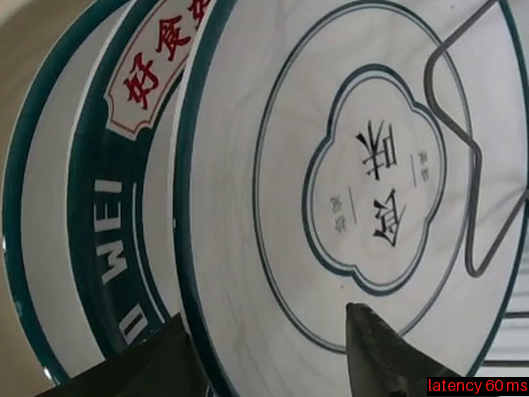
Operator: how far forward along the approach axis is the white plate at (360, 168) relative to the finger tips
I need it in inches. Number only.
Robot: 1.8
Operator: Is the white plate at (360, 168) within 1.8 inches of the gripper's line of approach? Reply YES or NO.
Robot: YES
